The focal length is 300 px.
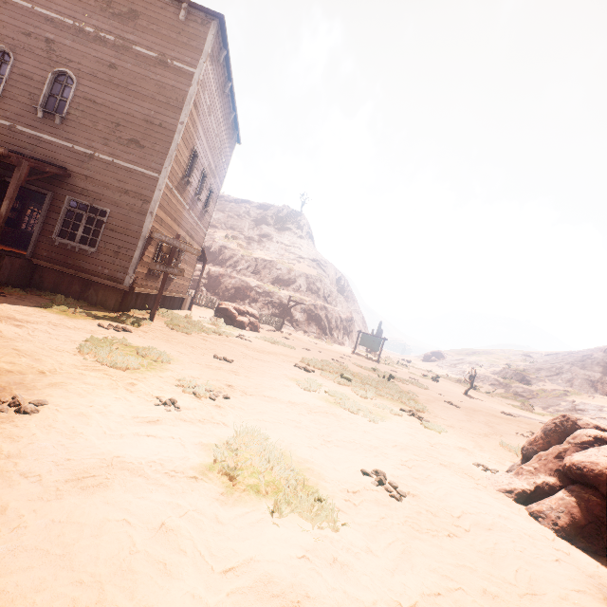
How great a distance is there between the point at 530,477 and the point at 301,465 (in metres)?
4.16

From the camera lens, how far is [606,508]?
4141 millimetres

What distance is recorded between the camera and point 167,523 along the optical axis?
232cm

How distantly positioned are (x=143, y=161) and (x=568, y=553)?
540 inches

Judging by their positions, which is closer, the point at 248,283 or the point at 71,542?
the point at 71,542

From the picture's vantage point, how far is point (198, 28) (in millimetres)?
10828

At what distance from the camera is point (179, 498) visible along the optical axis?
2.66 m

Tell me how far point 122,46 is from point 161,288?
845 cm

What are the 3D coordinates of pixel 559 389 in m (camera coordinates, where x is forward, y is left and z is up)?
(27.48, -23.15, -7.77)

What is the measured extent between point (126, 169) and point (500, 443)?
14681 mm

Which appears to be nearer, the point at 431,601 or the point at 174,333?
the point at 431,601

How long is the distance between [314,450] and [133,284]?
9.30 m

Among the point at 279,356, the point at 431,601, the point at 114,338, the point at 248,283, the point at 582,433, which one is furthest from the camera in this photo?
the point at 248,283

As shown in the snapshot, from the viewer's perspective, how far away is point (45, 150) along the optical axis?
400 inches

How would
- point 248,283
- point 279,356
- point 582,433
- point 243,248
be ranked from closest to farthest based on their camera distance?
point 582,433
point 279,356
point 248,283
point 243,248

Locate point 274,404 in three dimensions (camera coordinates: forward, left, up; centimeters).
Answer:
(614, 59, -204)

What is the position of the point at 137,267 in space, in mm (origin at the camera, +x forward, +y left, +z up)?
(10602, 5814, 1242)

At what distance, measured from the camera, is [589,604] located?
9.52ft

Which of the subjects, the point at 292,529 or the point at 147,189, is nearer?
the point at 292,529

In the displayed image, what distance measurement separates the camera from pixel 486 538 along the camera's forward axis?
3.50 meters

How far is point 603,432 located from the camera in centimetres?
530

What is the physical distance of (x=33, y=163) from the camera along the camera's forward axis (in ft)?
28.6

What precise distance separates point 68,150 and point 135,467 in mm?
11813
